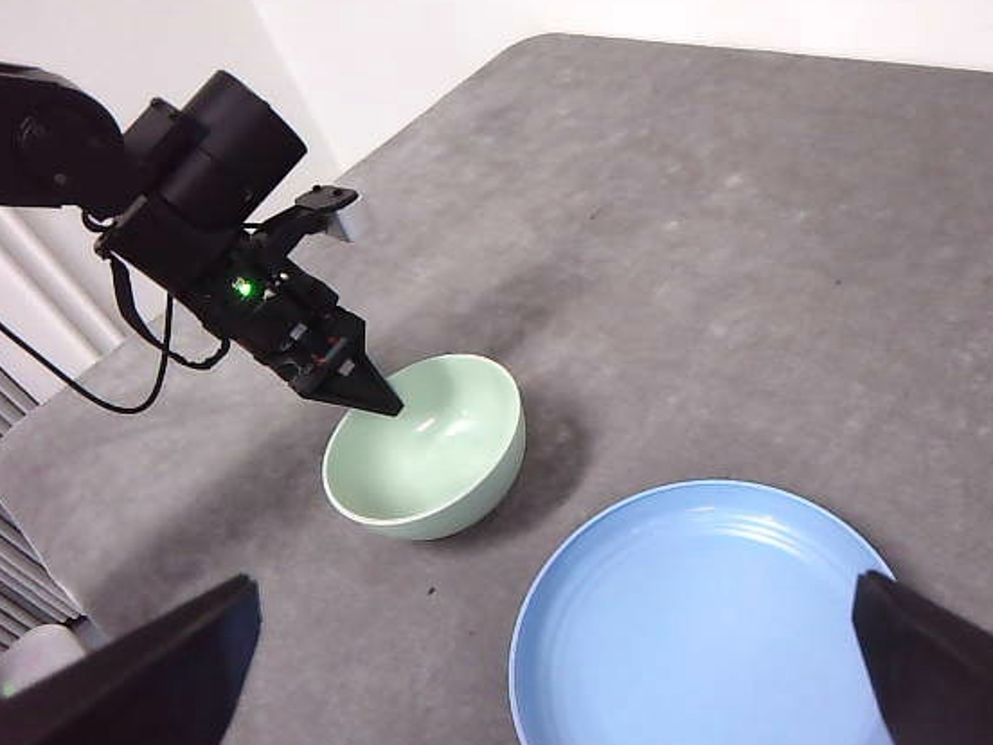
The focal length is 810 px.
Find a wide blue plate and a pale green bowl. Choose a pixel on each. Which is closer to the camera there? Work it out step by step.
Wide blue plate: pixel (702, 659), depth ≈ 41.5 cm
Pale green bowl: pixel (425, 445), depth ≈ 56.7 cm
Compare the depths: 41.5 < 56.7
Closer: wide blue plate
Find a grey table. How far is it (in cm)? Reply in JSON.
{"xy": [778, 247], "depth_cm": 61.8}
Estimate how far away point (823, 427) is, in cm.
49.5
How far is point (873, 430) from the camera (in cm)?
48.5
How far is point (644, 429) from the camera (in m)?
0.53
